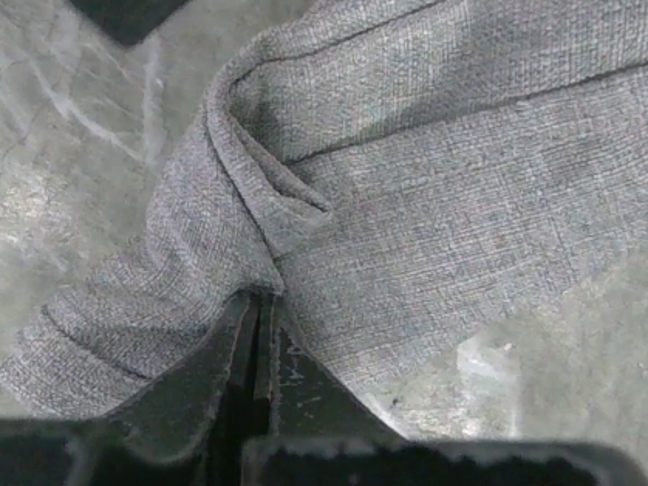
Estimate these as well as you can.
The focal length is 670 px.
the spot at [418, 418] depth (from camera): 172 millimeters.
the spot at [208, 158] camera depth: 140 millimeters.
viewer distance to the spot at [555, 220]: 156 millimeters.
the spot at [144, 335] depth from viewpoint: 147 millimeters.
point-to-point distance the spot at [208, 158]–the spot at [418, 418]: 85 millimeters.
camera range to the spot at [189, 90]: 151 millimeters.
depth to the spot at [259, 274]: 149 millimeters.
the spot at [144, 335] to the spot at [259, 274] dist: 29 millimeters.
